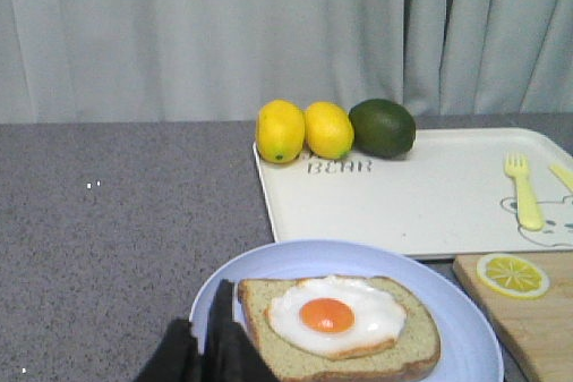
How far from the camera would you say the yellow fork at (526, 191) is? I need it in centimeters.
61.2 centimeters

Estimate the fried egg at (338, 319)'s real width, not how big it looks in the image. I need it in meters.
0.104 meters

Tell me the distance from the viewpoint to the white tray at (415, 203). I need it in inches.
24.0 inches

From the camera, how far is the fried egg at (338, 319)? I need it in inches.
16.5 inches

